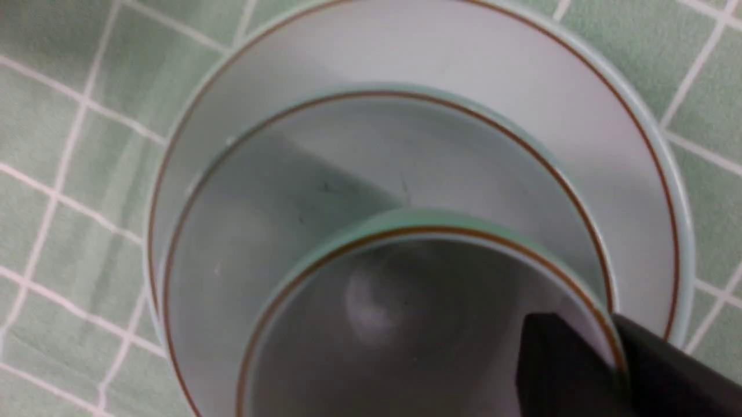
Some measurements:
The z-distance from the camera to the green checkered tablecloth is 7.7 in.
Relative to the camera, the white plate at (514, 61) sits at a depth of 6.3 in.
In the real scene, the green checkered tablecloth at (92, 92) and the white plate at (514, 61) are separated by 5.9 in, point to point.
